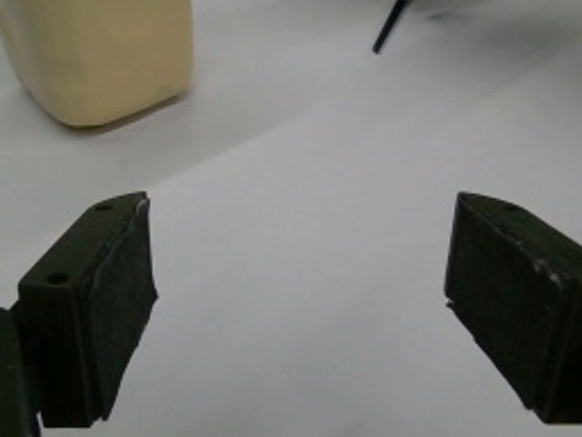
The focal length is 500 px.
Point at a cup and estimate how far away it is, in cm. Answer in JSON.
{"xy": [96, 28], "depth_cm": 21.9}
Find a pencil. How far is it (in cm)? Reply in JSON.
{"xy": [387, 26], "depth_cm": 36.4}
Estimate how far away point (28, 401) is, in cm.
6.1
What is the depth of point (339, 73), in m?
0.32
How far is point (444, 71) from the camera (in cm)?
32.5
